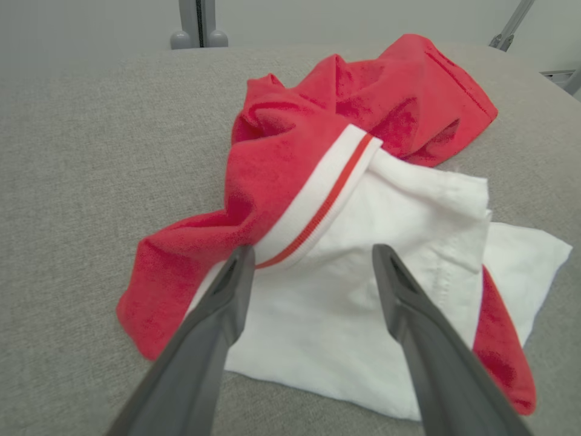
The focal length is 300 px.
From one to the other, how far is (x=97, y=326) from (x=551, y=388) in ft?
0.809

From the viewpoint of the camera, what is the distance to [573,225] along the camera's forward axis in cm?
22.8

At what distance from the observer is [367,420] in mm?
131

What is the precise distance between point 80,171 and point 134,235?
0.063m

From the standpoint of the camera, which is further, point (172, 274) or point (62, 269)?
point (62, 269)

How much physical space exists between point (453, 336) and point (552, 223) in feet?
0.801

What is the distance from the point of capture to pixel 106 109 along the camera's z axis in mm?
238

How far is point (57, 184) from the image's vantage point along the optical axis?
0.612 ft

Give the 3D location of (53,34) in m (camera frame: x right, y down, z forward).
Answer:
(-0.386, -0.300, 0.511)

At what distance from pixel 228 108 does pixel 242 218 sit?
0.168 meters

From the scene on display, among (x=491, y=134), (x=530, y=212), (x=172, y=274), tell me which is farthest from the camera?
(x=491, y=134)

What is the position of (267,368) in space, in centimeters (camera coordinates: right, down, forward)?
(-1.1, 7.0, 13.5)

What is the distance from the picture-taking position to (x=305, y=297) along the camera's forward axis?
0.460ft

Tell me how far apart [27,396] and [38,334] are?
0.026 metres

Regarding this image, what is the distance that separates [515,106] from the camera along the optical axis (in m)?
0.343

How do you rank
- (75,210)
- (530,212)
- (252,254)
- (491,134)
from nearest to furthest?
(252,254), (75,210), (530,212), (491,134)

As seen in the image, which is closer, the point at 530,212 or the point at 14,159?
the point at 14,159

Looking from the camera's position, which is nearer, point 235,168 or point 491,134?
point 235,168

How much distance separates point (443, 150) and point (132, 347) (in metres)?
0.249

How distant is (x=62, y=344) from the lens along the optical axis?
136 millimetres

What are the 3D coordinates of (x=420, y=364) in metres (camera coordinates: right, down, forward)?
(0.030, 0.034, 0.064)

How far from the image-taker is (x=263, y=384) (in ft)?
0.444

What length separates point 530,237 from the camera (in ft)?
0.602
